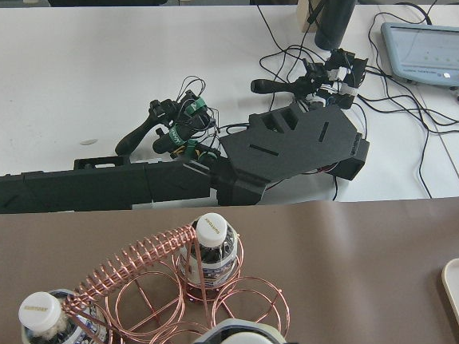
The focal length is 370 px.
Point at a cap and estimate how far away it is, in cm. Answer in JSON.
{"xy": [40, 309], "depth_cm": 31.1}
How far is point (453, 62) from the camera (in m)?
0.935
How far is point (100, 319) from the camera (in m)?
0.382
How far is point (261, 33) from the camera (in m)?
1.002
